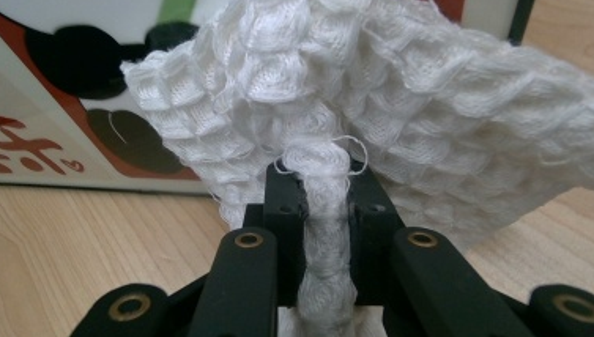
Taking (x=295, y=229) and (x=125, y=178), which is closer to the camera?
(x=295, y=229)

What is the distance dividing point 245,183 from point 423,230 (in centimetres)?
6.0

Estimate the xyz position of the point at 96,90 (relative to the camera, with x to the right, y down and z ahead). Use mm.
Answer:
(-73, -29, 123)

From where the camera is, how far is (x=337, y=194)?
8.5 centimetres

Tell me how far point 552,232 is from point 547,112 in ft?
0.24

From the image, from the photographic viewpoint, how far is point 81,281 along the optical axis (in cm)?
17.8

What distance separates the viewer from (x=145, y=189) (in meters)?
0.18

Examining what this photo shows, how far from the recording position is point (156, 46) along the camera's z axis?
8.5 cm

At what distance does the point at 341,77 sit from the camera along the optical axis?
8.2 centimetres

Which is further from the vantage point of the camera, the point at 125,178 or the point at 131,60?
the point at 125,178

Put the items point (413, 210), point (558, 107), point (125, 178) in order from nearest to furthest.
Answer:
point (558, 107), point (413, 210), point (125, 178)

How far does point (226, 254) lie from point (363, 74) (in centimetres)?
5.1

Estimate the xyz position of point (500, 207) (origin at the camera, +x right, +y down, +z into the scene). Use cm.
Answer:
(5.6, 1.1, 9.6)

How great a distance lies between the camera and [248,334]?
1.91 inches

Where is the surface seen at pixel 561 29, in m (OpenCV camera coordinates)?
(0.115, -0.061, 0.151)

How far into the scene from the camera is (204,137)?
100 millimetres

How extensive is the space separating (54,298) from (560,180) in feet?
0.74

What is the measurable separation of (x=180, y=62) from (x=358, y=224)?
0.06 meters

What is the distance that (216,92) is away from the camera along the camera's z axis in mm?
90

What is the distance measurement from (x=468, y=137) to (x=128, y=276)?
0.545ft

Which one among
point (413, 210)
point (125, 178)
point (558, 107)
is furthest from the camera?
point (125, 178)

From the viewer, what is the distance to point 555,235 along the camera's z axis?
12.7 centimetres

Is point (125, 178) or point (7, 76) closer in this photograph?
point (7, 76)
